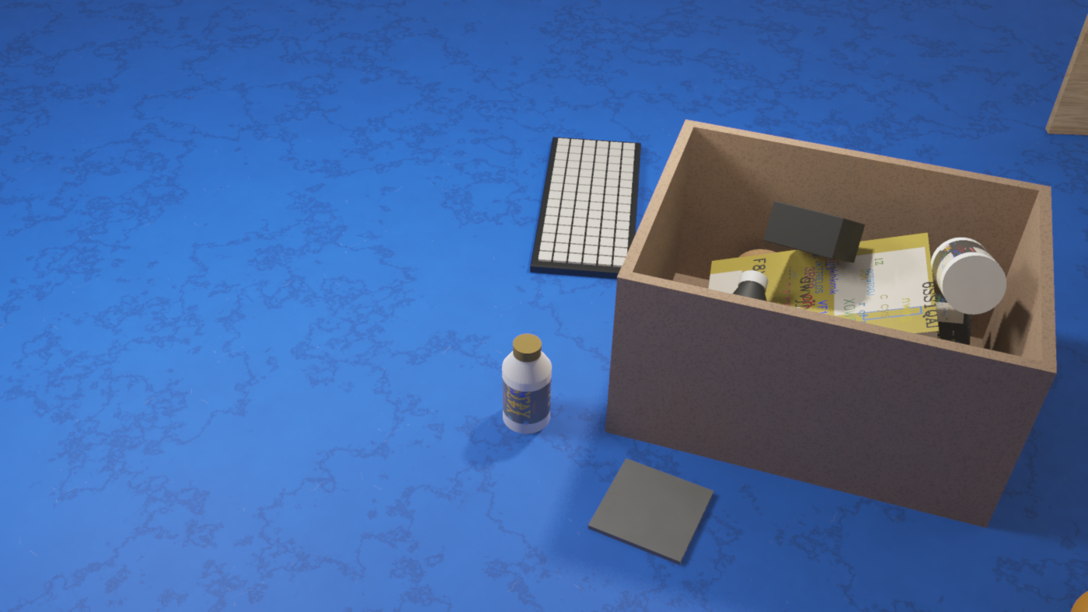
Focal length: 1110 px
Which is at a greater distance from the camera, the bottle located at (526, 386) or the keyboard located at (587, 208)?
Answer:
The keyboard
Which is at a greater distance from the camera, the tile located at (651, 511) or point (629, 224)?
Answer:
Point (629, 224)
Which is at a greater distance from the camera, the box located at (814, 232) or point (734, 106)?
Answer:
Point (734, 106)
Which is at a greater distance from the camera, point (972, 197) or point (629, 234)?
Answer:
Point (629, 234)
